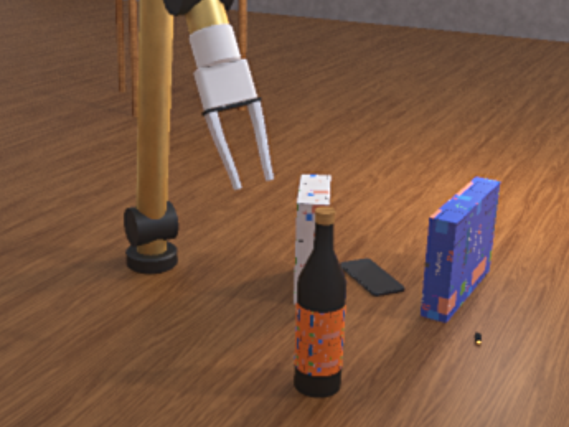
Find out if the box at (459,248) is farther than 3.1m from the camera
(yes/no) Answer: No
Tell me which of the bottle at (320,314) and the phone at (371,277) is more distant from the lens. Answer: The phone
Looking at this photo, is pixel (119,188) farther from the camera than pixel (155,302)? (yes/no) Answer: Yes
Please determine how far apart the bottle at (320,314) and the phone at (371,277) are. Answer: 0.46m
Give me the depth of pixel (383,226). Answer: 1.96m
